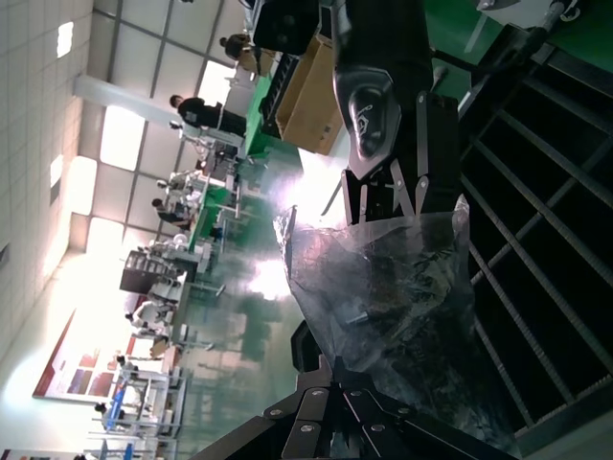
Q1. Between the point at x=34, y=311 and the point at x=169, y=313, which is at greater depth?
A1. point at x=34, y=311

Q2. Could you work out the distance between the point at x=23, y=421 and the point at x=169, y=313 in feet? Roughly is fine. Just the number.
A2. 12

Q3. What's the distance from my viewpoint to the point at x=219, y=331 in feet? Roughly is fine. Just the number.
A3. 18

Q4. What distance separates the point at x=182, y=163 from the point at x=219, y=331 in feet? Roughly is fine. Just the number.
A4. 13

Q5. How much depth separates the point at x=582, y=52 from the point at x=182, y=163 in feet? Roughly is fine. Just the number.
A5. 25

Q6. Could you estimate how far the point at x=23, y=421 is from the camera in feet? Roughly is fine. Just the number.
A6. 21

